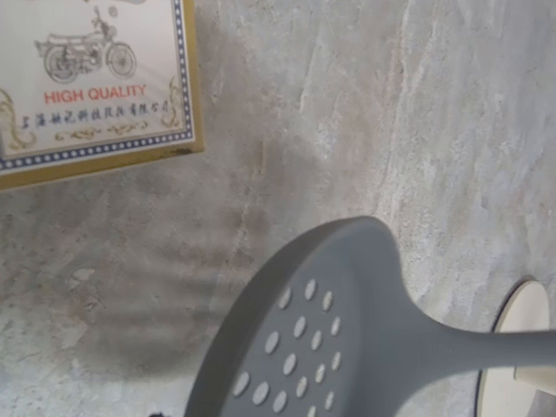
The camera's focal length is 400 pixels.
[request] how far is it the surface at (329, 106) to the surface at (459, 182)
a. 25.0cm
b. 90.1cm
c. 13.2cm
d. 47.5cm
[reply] c
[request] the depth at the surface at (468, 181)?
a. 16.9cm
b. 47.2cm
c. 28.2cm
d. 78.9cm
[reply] c
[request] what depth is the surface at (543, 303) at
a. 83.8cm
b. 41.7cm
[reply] b
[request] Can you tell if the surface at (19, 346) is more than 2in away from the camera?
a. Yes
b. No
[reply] a
